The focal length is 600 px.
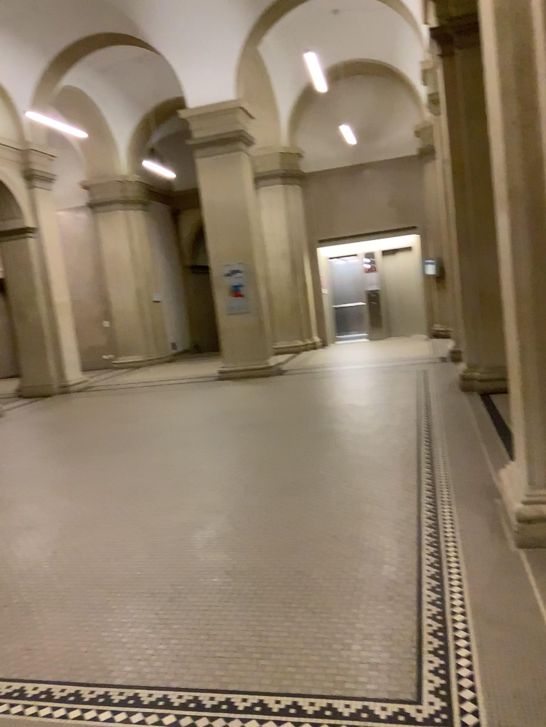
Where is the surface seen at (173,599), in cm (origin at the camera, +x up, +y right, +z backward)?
(-120, -48, -297)

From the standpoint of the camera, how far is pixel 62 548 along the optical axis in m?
3.74

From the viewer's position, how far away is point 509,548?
3121 mm

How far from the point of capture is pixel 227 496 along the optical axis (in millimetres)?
4395

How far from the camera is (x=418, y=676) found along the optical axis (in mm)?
2203

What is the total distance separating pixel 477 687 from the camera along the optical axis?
2.11 m

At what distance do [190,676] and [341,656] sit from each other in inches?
23.2

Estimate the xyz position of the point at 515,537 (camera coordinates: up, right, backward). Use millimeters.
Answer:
(-971, 1300, -3234)

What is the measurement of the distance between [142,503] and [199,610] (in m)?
1.72

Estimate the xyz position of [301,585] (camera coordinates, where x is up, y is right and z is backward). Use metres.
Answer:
(-1.13, 0.15, -2.97)

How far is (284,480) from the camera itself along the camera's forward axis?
4.64 m

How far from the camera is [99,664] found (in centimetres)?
249

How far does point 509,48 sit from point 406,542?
260 cm

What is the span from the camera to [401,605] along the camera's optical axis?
268 cm

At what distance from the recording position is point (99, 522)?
412cm
